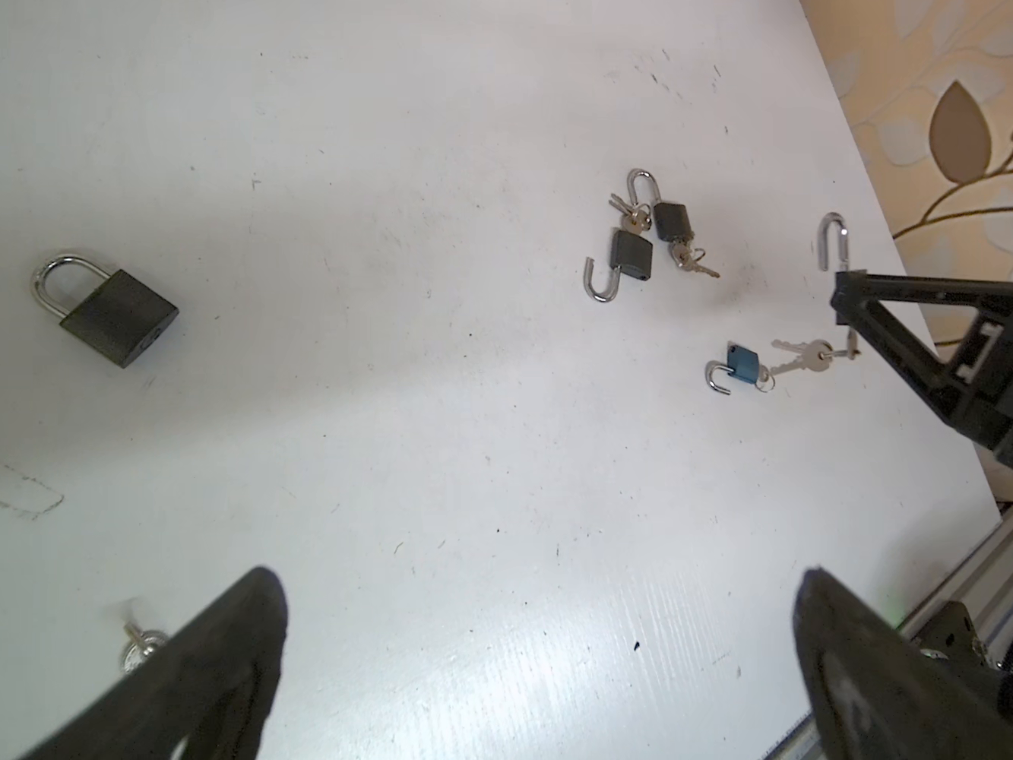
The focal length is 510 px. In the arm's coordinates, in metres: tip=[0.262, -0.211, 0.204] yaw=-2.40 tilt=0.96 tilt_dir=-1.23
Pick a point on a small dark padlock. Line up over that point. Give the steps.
Small dark padlock: at (120, 318)
Going straight down, the gripper lands at: (343, 560)
Error right in the picture ≈ -0.109 m
Error up in the picture ≈ 0.094 m
Picture right, in the arm's axes = (cos(yaw), sin(yaw)) = (cos(-2.40), sin(-2.40)) = (-0.737, -0.675)
Picture up, in the arm's axes = (-sin(yaw), cos(yaw)) = (0.675, -0.737)
Move = error right × picture right + error up × picture up = -0.109 × (-0.737, -0.675) + 0.094 × (0.675, -0.737) = (0.144, 0.004) m
New position = tip + move = (0.262, -0.211) + (0.144, 0.004) = (0.406, -0.207) m
Distance to move = √(0.144² + 0.004²) = 0.144 m
Lined up already (within 0.02 m)? 0.144 ≥ 0.02, so no
